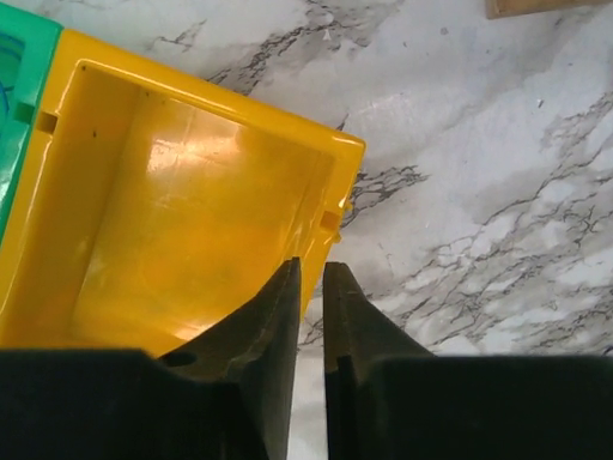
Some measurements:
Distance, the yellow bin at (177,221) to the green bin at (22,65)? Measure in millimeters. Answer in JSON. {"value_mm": 109}
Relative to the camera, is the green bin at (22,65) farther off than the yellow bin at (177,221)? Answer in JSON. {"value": false}
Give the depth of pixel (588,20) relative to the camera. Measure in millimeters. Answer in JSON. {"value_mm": 254}
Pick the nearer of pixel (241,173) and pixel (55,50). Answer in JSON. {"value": "pixel (55,50)"}
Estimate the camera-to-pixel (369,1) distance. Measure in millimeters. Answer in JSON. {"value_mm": 247}
